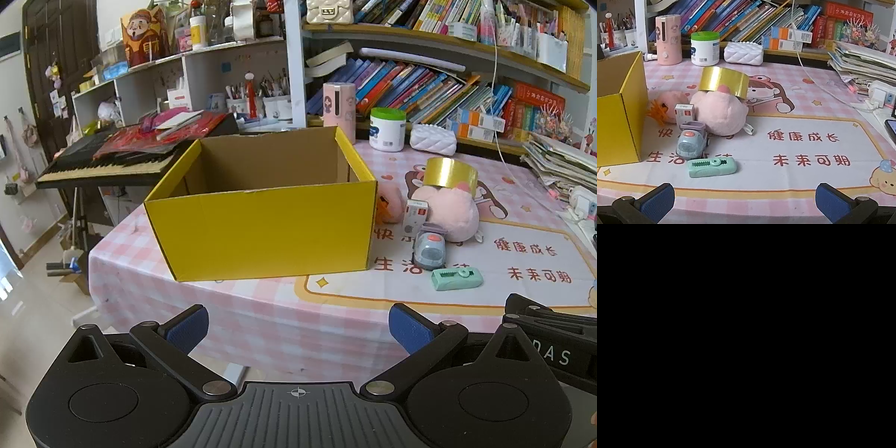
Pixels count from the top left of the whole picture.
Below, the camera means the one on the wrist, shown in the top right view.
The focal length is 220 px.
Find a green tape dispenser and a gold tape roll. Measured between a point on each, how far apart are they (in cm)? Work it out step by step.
Green tape dispenser: at (711, 167), depth ≈ 30.1 cm
Gold tape roll: at (723, 82), depth ≈ 35.9 cm
Offset across the image ≈ 13.4 cm
Depth offset = 35.9 - 30.1 = 5.8 cm
Straight-line distance = √(offset across the image² + depth offset²) = √(13.4² + 5.8²) = 14.6 cm
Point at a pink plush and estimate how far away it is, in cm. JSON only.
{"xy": [720, 114], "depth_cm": 34.1}
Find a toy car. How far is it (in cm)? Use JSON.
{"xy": [692, 143], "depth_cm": 31.0}
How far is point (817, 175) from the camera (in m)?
0.321
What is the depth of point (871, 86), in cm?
53.9
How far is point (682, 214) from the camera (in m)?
0.262
